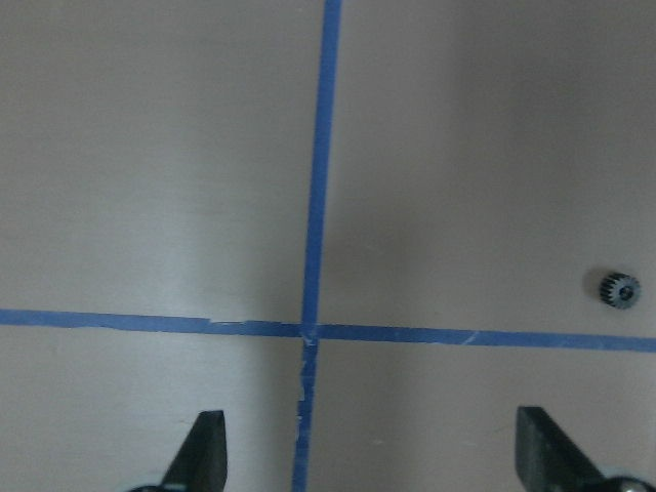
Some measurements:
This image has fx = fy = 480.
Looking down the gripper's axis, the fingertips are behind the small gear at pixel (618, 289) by 14.5 cm.
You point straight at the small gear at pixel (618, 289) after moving 16.9 cm right and 1.5 cm up.
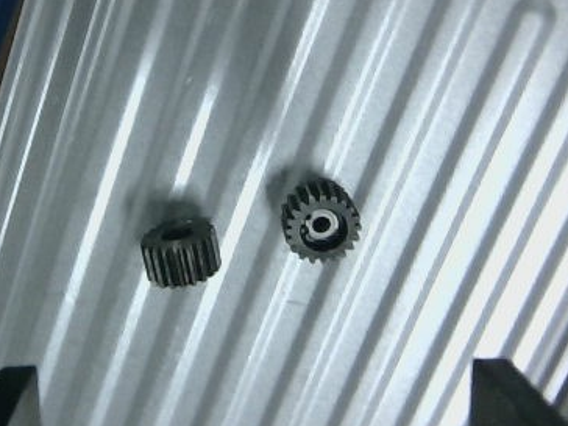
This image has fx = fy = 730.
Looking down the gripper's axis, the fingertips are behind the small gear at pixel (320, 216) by 4.9 cm.
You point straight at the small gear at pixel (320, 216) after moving 2.3 cm right and 2.5 cm up.
